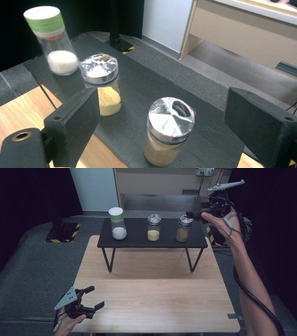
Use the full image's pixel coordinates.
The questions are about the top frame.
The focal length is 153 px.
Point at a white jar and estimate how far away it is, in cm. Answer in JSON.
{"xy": [52, 42], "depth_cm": 32.5}
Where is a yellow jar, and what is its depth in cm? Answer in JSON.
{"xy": [102, 85], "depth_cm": 25.4}
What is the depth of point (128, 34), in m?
2.157
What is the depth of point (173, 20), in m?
1.782
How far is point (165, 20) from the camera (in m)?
1.851
